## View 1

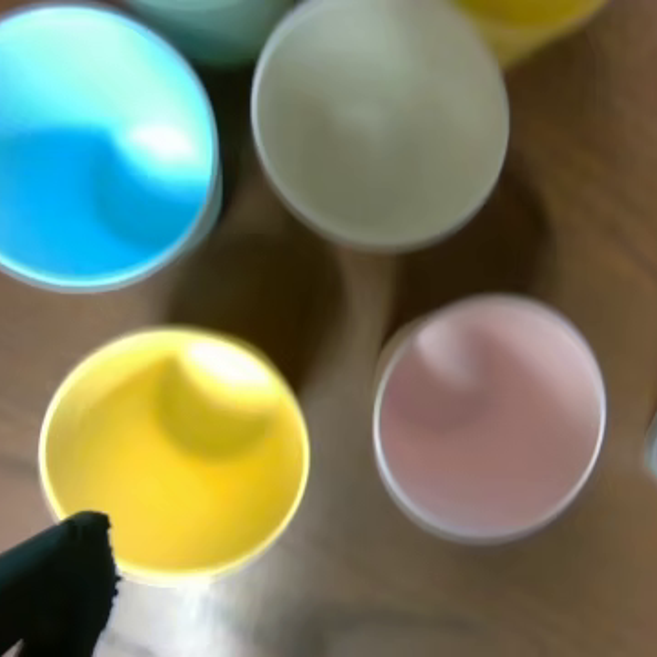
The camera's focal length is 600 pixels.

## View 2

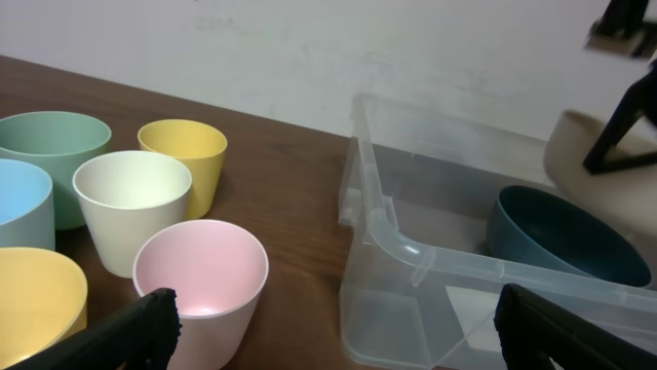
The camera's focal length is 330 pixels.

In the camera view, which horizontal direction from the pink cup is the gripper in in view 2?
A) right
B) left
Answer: A
